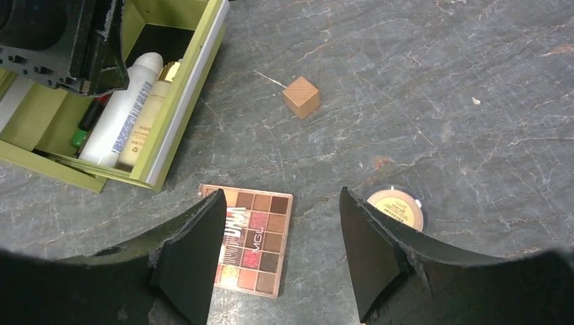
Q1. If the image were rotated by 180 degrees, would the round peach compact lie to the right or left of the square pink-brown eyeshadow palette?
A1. left

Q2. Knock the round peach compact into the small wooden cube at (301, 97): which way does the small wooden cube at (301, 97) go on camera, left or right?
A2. left

